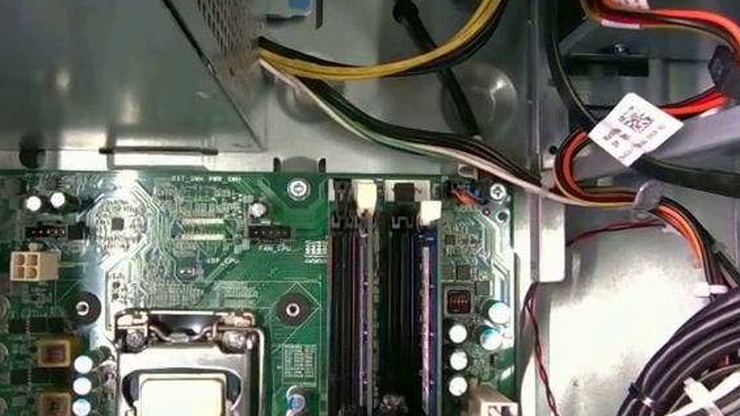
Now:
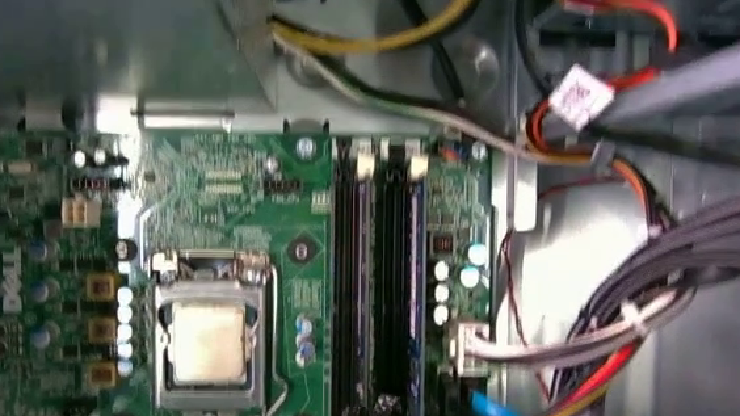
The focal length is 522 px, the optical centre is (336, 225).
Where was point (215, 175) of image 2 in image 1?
[194, 221]
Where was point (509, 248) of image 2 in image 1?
[534, 305]
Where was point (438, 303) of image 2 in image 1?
[455, 372]
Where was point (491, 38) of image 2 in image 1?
[507, 66]
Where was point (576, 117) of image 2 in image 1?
[625, 153]
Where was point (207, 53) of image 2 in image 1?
[170, 74]
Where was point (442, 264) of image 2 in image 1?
[459, 324]
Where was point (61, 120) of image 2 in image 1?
[18, 158]
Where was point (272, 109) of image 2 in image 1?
[260, 146]
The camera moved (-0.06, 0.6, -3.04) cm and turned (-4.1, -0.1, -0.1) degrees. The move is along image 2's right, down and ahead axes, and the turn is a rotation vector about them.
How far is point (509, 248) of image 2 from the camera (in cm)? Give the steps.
Match in image 1: (534, 305)
Lens distortion: small
With the camera's turn undone = (534, 305) rotated by (4.1, 0.1, 0.1) degrees = (533, 268)
Parallax in x = 533 - 509 = 24 px
Pixels from centre = 533 - 336 = 197 px
Depth = (focal length * move right - pixels from centre * move ahead) / parallax = (522 * (-0.06) - 197 * (-3.04)) / 24 = (-31.32 - (-598.88)) / 24 = 567.56 / 24 = 23.6 cm
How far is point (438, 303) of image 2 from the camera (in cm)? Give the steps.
Match in image 1: (455, 372)
Lens distortion: small
With the camera's turn undone = (455, 372) rotated by (4.1, 0.1, 0.1) degrees = (454, 333)
Parallax in y = 333 - 303 = 30 px
Pixels from centre = 333 - 225 = 108 px
Depth = (focal length * move down - pixels from centre * move ahead) / parallax = (522 * 0.6 - 108 * (-3.04)) / 30 = (313.2 - (-328.32)) / 30 = 641.52 / 30 = 21.4 cm
